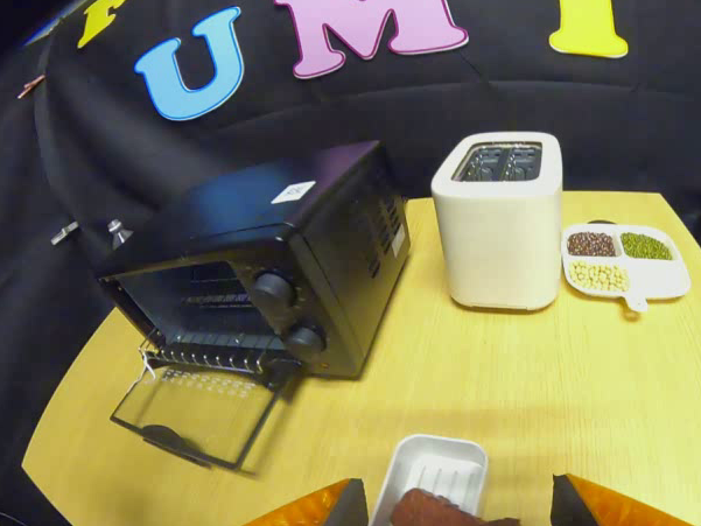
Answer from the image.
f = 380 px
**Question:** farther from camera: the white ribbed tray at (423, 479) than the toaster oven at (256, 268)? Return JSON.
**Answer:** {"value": false}

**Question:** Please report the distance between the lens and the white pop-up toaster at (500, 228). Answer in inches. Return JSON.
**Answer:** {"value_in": 12.9}

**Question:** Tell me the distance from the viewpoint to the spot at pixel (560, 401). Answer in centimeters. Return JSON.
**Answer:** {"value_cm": 25.9}

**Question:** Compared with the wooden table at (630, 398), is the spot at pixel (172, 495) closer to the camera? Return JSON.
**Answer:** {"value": false}

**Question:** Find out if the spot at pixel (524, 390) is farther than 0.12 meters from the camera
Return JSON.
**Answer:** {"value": true}

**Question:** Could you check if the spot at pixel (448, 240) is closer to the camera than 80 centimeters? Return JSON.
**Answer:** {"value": true}

